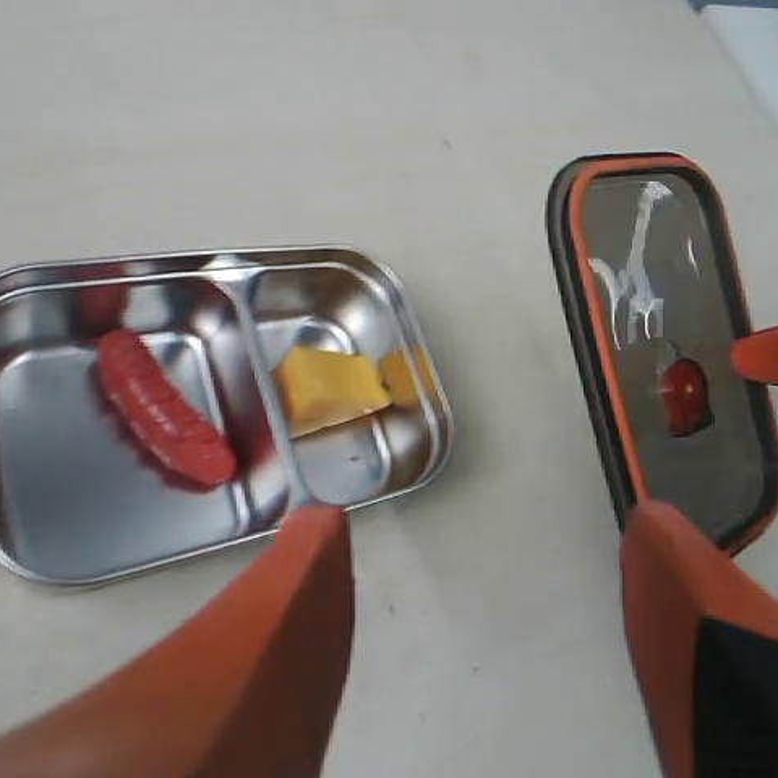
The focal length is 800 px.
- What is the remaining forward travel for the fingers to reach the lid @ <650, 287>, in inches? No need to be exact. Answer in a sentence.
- Measured along the approach axis, the fingertips are short of the lid @ <650, 287> by 12 inches.
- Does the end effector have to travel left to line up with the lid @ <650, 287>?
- No
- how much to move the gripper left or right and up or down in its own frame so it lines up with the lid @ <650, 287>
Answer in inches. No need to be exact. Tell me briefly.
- You'd move 4 inches right and 2 inches down.
